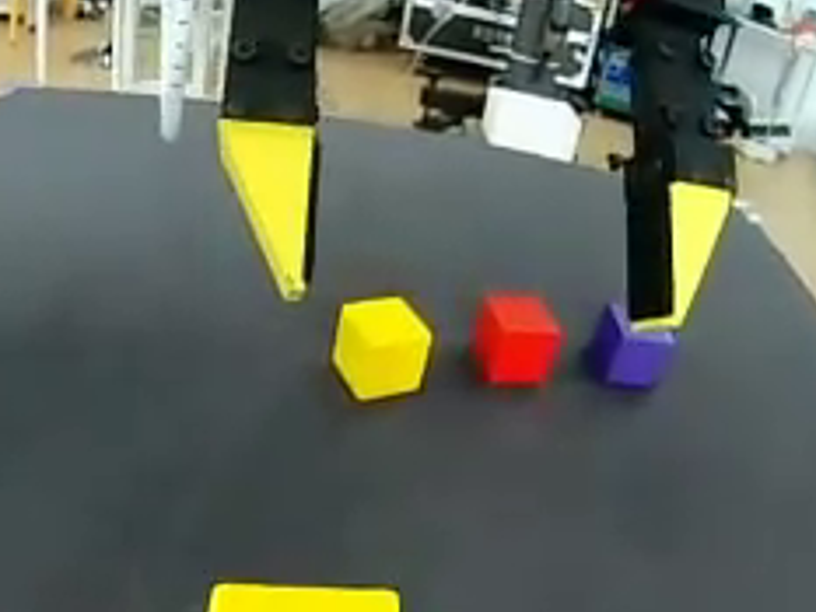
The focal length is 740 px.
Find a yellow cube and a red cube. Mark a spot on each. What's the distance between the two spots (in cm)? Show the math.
Yellow cube: pixel (383, 347), depth: about 30.7 cm
Red cube: pixel (516, 340), depth: about 32.8 cm
Offset across the image: about 6.3 cm
Depth offset = 32.8 - 30.7 = 2.1 cm
Distance = sqrt(offset across the image^2 + depth offset^2) = sqrt(6.3^2 + 2.1^2) = 6.6 cm
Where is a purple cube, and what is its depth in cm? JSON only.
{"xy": [632, 358], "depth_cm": 34.3}
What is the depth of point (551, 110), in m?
2.317
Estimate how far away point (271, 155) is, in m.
0.152
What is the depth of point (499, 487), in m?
0.288
